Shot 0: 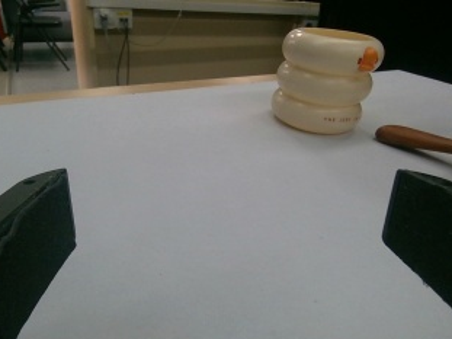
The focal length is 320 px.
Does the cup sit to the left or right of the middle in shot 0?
right

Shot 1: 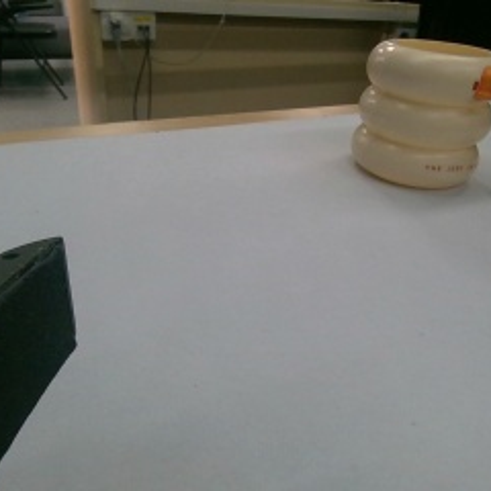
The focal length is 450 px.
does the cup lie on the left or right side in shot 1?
right

